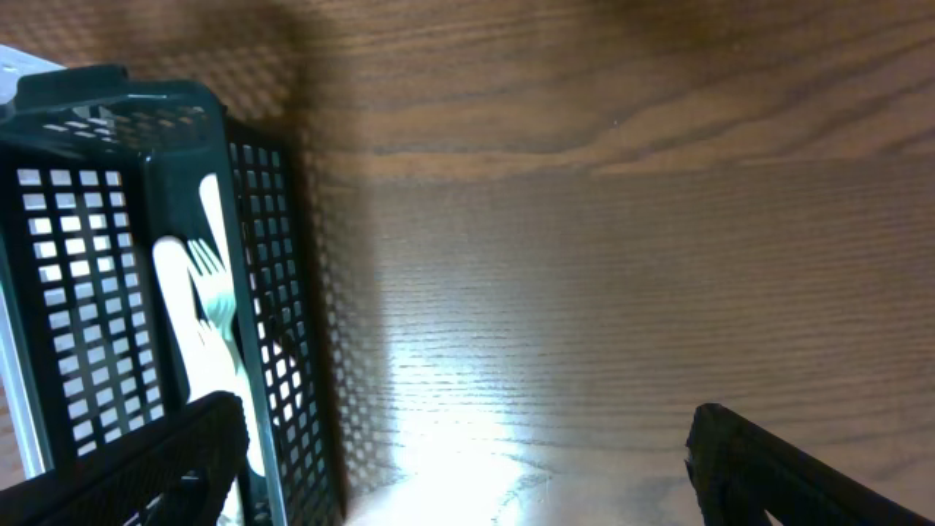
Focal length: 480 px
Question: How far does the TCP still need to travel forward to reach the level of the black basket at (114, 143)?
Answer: ~19.3 cm

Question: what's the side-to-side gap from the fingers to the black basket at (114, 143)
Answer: left: 19.6 cm

